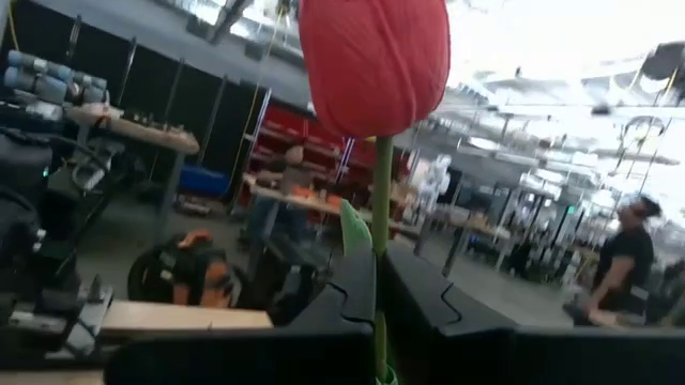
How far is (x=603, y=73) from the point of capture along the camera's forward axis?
12.917 feet

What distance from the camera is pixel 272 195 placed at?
113.93 inches

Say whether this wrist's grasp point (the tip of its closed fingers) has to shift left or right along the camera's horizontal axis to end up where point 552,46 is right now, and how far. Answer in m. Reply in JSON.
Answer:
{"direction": "right", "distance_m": 2.410}

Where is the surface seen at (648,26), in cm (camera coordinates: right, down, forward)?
(301.4, -166.6, 338.4)

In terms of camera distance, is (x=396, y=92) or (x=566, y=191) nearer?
(x=396, y=92)

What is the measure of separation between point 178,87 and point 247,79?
0.846 meters

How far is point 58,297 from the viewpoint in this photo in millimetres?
434

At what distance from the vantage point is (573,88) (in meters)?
4.235

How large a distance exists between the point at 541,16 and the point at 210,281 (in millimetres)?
4222

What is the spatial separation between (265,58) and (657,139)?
16.263 feet

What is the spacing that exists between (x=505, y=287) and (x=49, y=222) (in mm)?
4965

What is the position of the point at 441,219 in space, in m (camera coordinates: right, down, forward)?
(1.067, 0.278, 3.758)

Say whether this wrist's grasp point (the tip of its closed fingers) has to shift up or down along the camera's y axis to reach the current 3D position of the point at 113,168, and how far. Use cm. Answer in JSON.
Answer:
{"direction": "up", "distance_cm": 6.1}

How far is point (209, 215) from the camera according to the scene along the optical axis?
4034 millimetres

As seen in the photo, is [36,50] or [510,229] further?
[510,229]

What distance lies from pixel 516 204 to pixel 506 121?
1.187 m

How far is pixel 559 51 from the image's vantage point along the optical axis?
156.02 inches

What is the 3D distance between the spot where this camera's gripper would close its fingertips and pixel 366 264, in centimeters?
2.5

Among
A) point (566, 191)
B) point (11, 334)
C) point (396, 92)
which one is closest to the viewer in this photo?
point (396, 92)

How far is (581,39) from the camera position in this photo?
3736 mm

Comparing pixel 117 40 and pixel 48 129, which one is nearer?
pixel 48 129

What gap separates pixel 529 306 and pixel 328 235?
2.606m

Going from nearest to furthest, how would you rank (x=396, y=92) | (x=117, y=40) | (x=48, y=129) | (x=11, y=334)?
(x=396, y=92) → (x=11, y=334) → (x=48, y=129) → (x=117, y=40)

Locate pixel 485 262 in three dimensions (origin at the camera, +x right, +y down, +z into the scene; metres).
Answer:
(2.069, 0.998, 5.014)

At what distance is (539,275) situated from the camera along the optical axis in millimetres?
4800

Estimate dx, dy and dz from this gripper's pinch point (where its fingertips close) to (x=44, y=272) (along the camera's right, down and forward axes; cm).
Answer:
(-37.7, 7.7, 30.8)

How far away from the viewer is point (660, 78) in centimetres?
363.1
